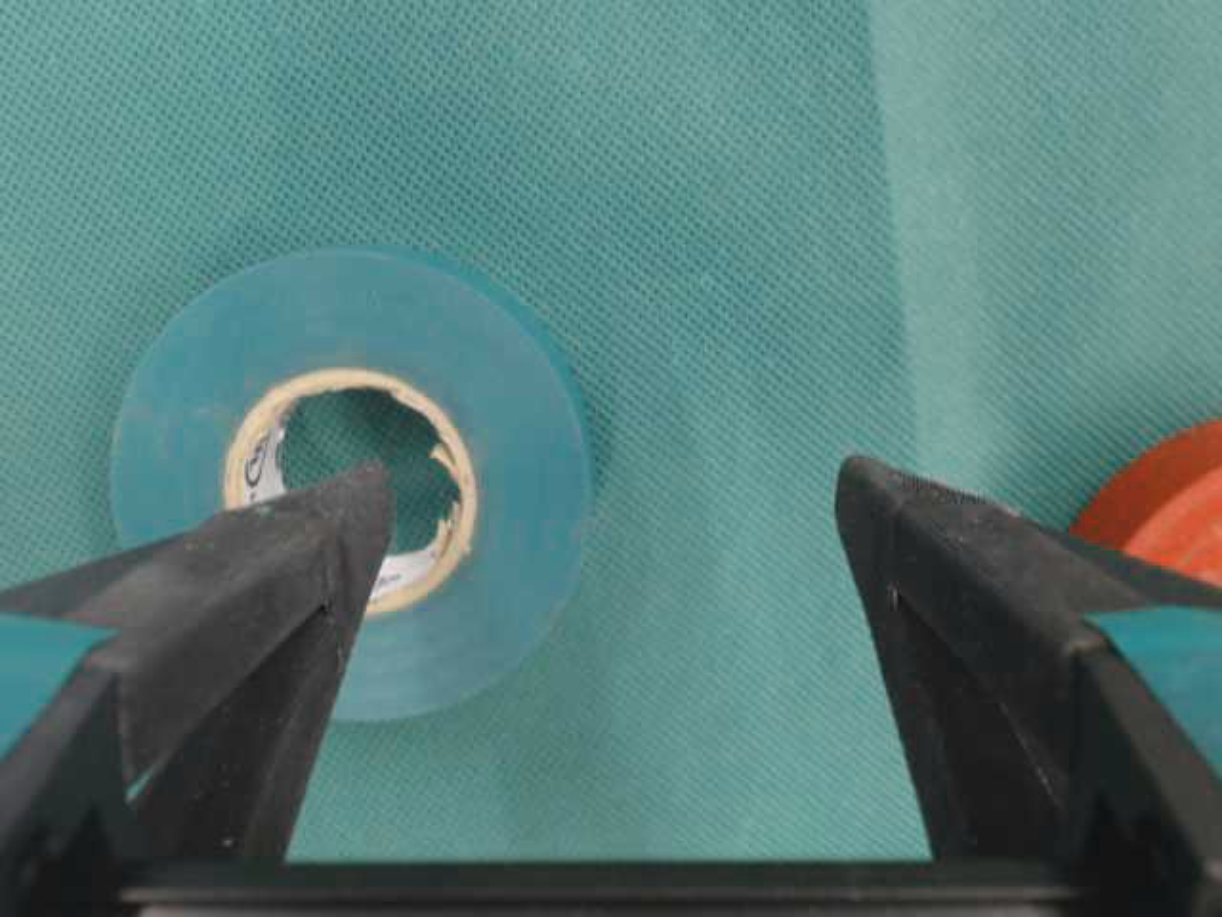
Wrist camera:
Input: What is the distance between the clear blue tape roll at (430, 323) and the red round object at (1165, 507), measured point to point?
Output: Looks like 11.3cm.
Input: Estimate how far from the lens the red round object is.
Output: The red round object sits about 18.3cm away.
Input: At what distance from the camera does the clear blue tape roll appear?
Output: 18.0cm, roughly.
